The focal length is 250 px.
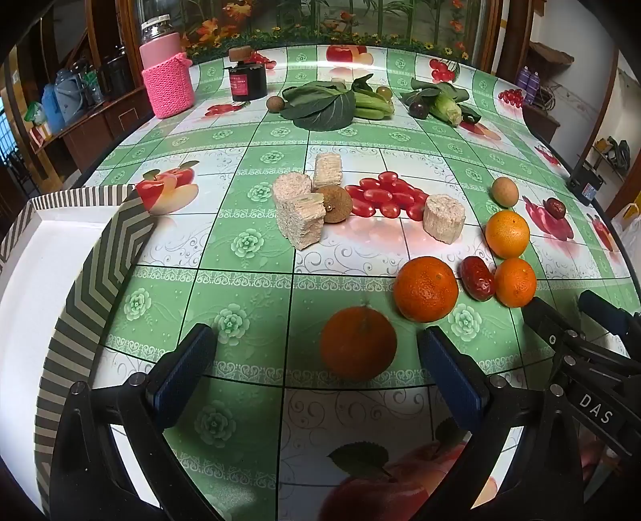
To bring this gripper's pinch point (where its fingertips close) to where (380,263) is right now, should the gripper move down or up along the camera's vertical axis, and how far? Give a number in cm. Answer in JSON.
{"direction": "up", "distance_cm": 3.4}

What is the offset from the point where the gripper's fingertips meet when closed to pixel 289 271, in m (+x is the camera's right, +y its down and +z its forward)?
(-0.015, -0.030, 0.005)

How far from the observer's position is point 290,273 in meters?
0.134

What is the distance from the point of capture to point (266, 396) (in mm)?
96

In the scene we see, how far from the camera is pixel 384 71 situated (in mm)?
362

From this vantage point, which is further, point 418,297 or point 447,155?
point 447,155

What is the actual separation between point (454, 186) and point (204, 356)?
0.218m

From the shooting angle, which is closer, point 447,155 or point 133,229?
point 133,229

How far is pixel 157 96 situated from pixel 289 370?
1.392ft

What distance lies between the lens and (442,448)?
0.255ft

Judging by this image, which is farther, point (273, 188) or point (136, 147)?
point (136, 147)

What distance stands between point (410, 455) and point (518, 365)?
8.2 cm

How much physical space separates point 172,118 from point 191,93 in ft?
0.174

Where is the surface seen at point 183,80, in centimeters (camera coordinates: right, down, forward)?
(-21.3, -28.8, 27.0)

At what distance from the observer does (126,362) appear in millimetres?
98

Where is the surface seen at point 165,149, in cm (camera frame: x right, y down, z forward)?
(-17.9, -13.2, 22.8)

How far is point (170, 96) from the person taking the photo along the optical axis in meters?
0.272

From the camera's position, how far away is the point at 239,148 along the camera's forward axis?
0.214m

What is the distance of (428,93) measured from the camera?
25.9 cm

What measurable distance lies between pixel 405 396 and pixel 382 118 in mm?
286

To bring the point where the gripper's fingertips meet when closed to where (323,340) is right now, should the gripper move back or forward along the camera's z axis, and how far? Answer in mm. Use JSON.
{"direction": "back", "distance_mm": 36}

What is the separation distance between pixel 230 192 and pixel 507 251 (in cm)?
20.3

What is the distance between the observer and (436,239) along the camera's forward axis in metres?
0.149

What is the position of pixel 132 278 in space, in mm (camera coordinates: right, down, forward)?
(-123, 11, 131)

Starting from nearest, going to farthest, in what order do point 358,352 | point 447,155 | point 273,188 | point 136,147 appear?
point 358,352, point 273,188, point 447,155, point 136,147

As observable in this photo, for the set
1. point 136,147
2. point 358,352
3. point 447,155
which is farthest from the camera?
point 136,147

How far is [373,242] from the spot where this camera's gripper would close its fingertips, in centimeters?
6.0
